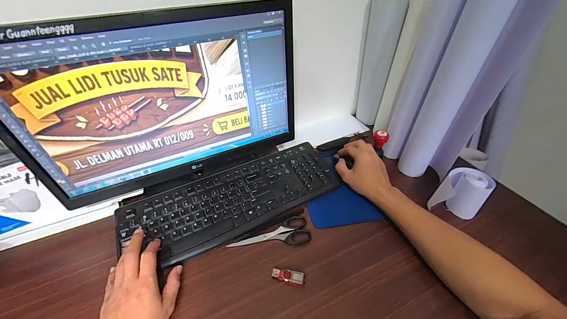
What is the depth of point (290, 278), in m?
0.382
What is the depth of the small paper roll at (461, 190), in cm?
46.3
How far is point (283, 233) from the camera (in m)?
0.439
